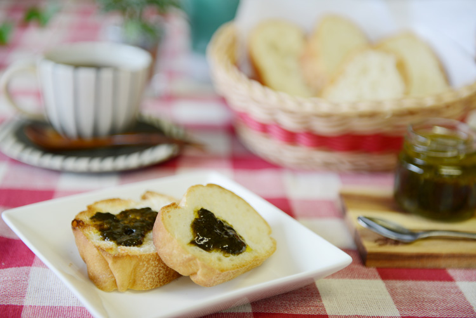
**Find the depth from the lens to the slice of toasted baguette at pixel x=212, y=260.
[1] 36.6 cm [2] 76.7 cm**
[1] 36.6 cm

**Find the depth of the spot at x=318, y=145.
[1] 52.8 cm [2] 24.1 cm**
[1] 52.8 cm

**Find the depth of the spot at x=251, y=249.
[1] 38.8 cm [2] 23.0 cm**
[1] 38.8 cm

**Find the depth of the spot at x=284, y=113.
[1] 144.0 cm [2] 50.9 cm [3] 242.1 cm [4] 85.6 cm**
[2] 50.9 cm

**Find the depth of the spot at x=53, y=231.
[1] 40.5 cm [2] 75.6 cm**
[1] 40.5 cm

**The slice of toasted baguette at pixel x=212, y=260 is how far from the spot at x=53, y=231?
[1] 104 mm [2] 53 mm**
[1] 104 mm

